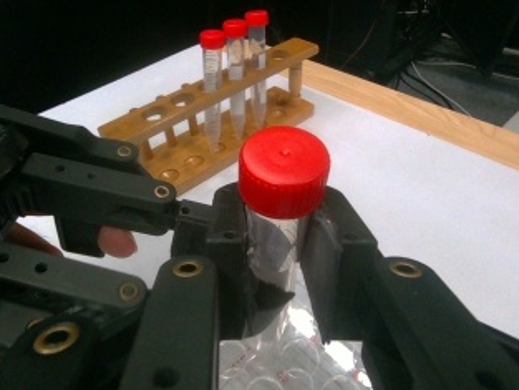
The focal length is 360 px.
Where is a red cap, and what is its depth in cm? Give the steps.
Position in the image: (286, 158)
Edge pixels: (284, 126), (284, 218)
Size in pixels = 218 − 126 = 92 px
Real size ≈ 1.8 cm
Distance from the camera = focal length × real size ÷ size in pixels = 360 × 1.8 ÷ 92 = 7.0 cm
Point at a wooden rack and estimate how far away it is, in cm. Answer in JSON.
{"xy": [179, 161], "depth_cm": 36.8}
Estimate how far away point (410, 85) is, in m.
1.66
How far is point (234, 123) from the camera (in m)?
0.38
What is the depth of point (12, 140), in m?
0.12
